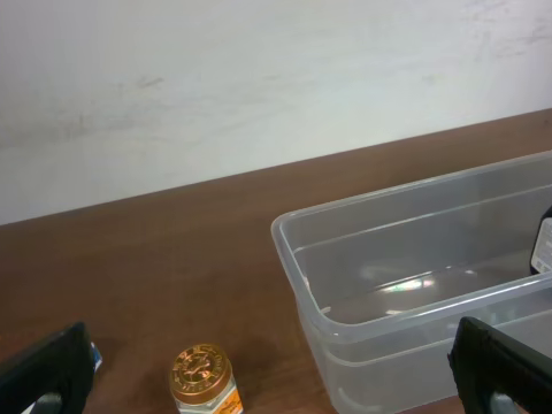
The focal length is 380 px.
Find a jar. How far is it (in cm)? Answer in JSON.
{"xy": [204, 391], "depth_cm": 22.7}
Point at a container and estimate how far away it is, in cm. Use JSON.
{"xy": [406, 254], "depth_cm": 33.9}
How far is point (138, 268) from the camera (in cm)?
43.4
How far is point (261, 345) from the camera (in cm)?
31.3
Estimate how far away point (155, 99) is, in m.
0.557
